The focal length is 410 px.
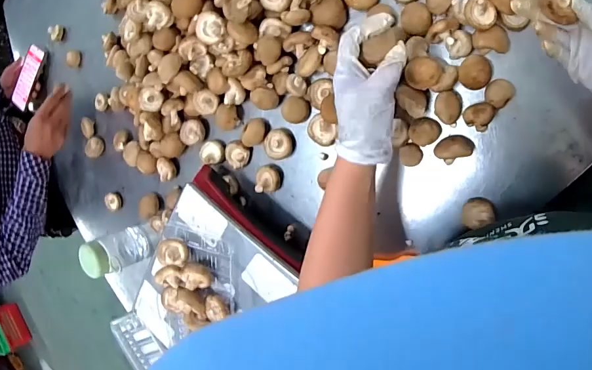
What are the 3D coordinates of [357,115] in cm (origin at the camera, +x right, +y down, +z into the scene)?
(5.9, -6.7, 38.5)

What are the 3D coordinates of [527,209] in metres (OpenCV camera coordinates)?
(0.306, 0.042, 0.479)

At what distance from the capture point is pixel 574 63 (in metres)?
0.324

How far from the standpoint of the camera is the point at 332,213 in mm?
416

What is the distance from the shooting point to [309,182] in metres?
0.582

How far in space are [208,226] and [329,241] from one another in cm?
19.4

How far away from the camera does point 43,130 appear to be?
0.654 m

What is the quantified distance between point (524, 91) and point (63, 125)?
2.588ft

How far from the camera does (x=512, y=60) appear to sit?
0.438 m

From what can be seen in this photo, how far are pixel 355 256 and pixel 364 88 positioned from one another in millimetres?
175

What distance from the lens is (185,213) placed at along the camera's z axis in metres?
0.552

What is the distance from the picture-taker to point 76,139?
781mm

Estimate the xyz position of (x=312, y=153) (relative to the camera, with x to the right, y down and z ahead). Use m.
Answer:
(0.023, -0.044, 0.572)

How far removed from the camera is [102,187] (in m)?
0.771

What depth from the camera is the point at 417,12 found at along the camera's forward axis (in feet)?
1.509
